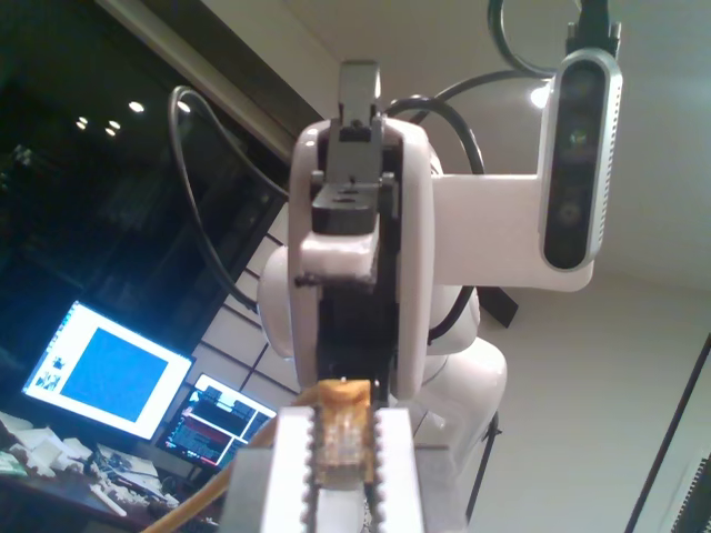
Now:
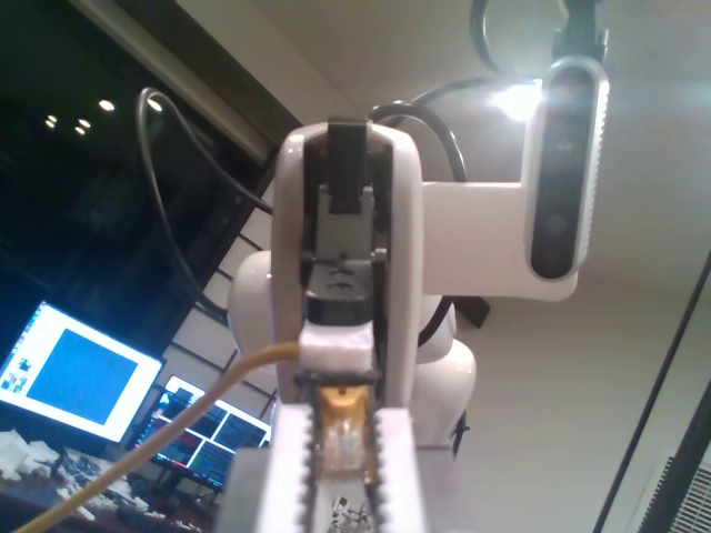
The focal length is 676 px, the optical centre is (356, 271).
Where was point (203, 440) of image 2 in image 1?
[232, 438]
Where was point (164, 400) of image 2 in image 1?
[194, 398]
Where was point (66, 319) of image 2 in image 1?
[98, 318]
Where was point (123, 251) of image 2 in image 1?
[153, 250]
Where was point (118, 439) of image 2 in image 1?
[149, 436]
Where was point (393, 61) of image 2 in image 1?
[420, 58]
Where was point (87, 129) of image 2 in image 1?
[117, 130]
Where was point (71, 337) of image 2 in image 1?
[103, 335]
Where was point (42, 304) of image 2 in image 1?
[75, 304]
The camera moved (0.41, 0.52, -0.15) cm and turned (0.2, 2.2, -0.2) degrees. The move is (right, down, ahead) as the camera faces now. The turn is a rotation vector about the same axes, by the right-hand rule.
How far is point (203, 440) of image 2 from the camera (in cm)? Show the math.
Match in image 1: (232, 438)
Lens distortion: small
With the camera's turn undone = (232, 438) rotated by (-0.2, -2.2, 0.2) degrees = (204, 441)
Disparity in x = 204 - 203 = 1 px, too small to triangulate
Depth ≈ 281.4 cm
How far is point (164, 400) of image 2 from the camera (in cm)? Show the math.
Match in image 1: (194, 398)
Lens distortion: small
With the camera's turn undone = (194, 398) rotated by (-0.2, -2.2, 0.2) degrees = (166, 401)
Disparity in x = 166 - 164 = 2 px, too small to triangulate
Depth ≈ 275.7 cm
